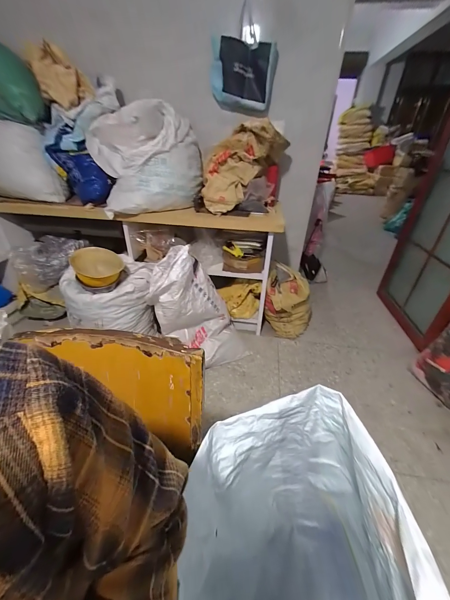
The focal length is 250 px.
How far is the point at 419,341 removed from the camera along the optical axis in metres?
1.607

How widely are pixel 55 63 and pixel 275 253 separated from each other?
1459 mm

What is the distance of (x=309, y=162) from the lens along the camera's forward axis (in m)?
1.573

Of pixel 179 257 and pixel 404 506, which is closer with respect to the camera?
pixel 404 506

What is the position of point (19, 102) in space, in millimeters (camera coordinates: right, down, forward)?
(-985, -948, 1182)

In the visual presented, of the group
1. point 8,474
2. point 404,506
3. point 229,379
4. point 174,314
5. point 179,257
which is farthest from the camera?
point 229,379

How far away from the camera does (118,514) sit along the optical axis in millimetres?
209

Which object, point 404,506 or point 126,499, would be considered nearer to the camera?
point 126,499

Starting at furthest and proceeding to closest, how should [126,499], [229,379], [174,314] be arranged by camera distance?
[229,379] → [174,314] → [126,499]

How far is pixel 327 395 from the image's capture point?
518 mm

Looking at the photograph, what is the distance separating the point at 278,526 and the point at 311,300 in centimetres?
173.9

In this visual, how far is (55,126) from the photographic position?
1.230 m

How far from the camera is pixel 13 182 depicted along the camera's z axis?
4.499 ft

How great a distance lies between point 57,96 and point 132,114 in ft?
1.261

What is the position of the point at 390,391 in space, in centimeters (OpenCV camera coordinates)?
(89.4, 49.3, 133.4)

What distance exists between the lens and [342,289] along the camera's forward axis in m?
2.362

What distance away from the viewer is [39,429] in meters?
0.140

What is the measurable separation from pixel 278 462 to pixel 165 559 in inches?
18.83

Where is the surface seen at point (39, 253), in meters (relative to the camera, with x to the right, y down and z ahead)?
(-1.153, -0.286, 1.528)

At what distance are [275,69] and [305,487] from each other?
5.980 feet

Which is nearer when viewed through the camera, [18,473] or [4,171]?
[18,473]

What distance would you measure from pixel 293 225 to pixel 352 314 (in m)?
0.968

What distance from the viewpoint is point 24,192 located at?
1.400 metres
